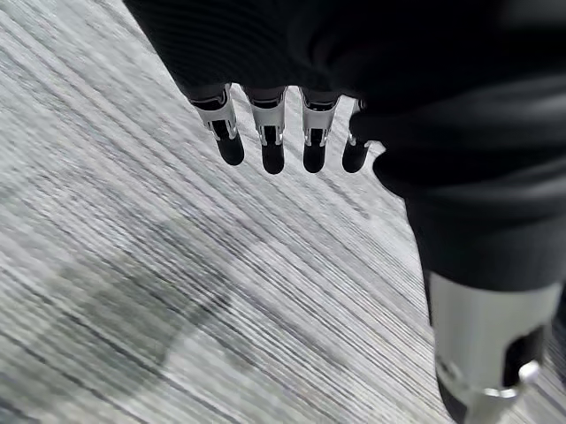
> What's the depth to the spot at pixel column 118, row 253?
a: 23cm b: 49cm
a
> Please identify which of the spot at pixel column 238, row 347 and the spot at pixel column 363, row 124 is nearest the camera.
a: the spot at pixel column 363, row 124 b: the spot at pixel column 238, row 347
a
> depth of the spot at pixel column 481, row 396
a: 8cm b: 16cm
a
